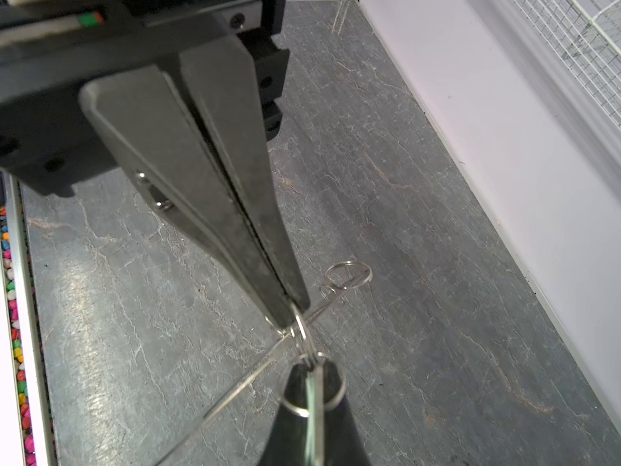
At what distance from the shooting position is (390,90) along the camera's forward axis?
614mm

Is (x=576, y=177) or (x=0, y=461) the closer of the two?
(x=0, y=461)

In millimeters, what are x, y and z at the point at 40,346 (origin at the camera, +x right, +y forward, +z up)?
(-307, 329, -120)

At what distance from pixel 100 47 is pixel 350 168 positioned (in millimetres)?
465

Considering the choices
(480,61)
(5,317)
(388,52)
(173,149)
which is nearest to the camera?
(173,149)

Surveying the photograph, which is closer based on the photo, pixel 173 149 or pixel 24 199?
pixel 173 149

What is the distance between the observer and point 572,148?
446 mm

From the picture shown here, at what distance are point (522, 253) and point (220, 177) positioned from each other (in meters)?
0.64

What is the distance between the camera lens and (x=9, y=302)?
1.081ft

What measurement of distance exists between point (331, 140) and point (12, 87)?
0.49 meters

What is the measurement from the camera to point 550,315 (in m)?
0.52

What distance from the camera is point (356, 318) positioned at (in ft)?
1.39

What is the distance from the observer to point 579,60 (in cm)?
30.2

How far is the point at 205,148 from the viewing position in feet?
0.25

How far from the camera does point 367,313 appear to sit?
42.9 cm

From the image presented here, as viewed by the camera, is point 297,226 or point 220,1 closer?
point 220,1

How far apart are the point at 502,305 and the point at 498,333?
0.161 feet

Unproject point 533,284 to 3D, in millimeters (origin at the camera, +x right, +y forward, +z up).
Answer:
(412, 529, -88)

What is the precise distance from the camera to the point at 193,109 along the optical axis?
8.0 cm

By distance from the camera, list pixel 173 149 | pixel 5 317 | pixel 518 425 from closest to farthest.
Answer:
1. pixel 173 149
2. pixel 5 317
3. pixel 518 425

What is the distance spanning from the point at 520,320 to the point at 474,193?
231mm

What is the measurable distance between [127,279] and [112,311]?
0.04 meters

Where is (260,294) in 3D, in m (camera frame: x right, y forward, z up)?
(-0.015, 0.087, -0.017)
